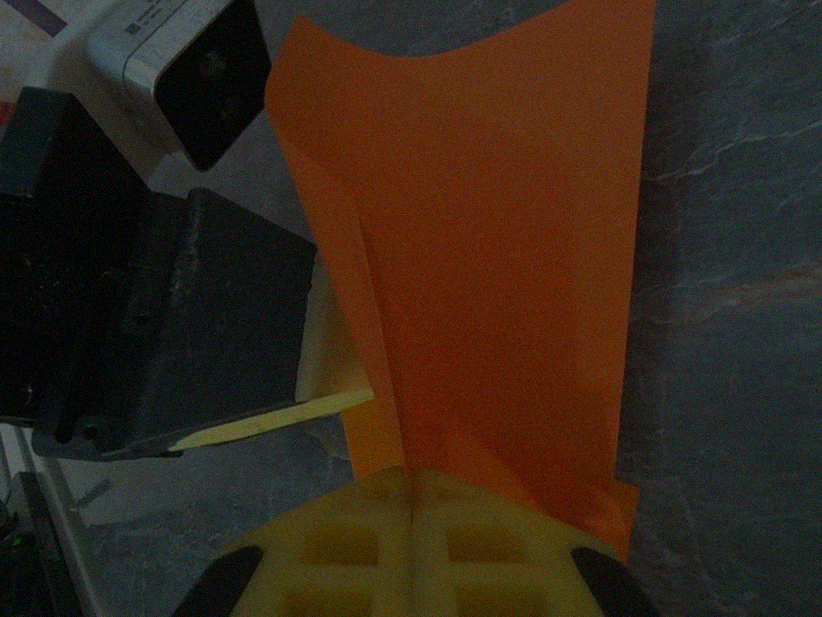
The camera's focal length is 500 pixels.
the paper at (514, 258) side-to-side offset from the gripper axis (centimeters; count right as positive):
2.3
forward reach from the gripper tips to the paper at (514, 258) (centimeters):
4.5
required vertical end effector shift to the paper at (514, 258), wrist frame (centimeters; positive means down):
-3.0
